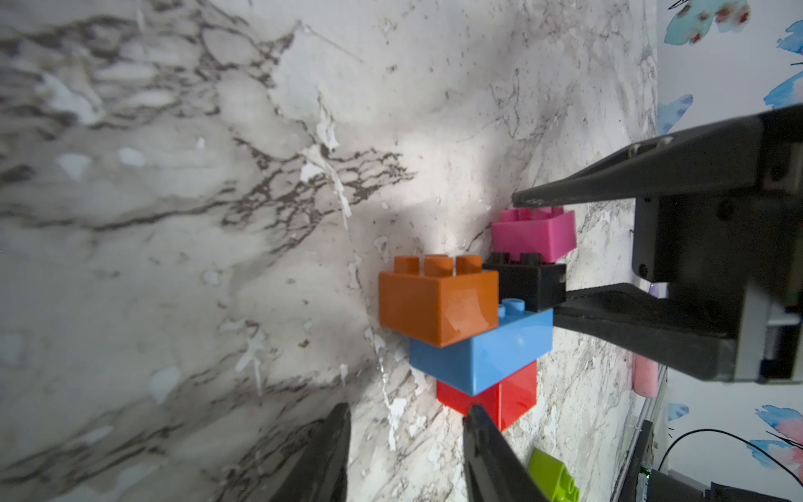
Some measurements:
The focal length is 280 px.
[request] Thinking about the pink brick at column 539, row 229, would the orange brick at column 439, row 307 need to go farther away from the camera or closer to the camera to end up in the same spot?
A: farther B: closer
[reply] A
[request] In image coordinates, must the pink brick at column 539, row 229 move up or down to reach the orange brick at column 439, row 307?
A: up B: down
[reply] B
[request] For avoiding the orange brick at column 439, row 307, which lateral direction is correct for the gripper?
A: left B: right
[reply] A
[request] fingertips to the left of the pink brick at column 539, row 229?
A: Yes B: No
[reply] A
